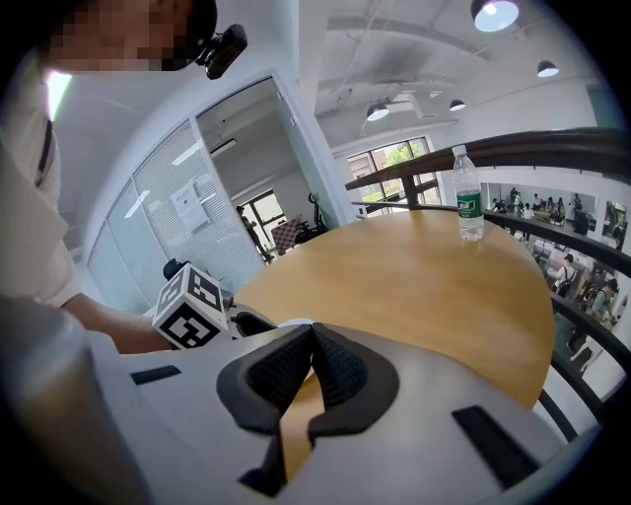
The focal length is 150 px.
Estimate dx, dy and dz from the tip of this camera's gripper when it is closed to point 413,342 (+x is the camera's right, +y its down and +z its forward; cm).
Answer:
(14.8, 8.0, 6.4)

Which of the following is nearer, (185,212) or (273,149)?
(185,212)

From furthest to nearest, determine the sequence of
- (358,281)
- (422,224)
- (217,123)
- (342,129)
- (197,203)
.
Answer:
(342,129)
(217,123)
(197,203)
(422,224)
(358,281)

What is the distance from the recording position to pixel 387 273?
1.103 feet

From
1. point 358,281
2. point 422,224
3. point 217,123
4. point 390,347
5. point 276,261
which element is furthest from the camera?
point 217,123

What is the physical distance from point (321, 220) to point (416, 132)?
15.435 ft

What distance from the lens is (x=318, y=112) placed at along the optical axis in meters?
3.16

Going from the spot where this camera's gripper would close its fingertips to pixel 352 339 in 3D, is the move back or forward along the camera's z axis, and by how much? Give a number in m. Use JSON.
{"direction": "back", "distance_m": 0.031}

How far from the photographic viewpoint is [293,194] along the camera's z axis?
13.114 feet

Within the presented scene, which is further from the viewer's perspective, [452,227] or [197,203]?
[197,203]

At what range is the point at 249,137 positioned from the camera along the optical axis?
303.8cm

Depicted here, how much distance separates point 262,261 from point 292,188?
3.06 m

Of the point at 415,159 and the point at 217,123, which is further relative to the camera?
the point at 217,123

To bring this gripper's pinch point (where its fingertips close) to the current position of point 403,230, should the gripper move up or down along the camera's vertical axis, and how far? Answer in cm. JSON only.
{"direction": "up", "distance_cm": 12.6}

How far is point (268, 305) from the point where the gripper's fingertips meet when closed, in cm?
37.4

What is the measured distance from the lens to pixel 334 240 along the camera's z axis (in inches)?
28.66

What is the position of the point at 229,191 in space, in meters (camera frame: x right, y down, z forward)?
(-2.313, -1.574, 3.561)

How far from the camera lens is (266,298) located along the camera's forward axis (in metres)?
0.48

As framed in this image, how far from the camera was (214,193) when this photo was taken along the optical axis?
1.23 m

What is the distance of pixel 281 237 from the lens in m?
2.96

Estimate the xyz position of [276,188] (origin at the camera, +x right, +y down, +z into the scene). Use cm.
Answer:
(-106.1, -169.7, 389.5)

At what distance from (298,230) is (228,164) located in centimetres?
275.5

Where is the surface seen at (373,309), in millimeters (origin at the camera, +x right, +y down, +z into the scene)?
(112, 113, 264)

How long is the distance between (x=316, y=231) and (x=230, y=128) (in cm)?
302.5

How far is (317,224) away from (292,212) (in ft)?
6.03

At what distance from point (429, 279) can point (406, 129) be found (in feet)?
18.05

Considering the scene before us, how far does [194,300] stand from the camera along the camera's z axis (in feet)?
0.42
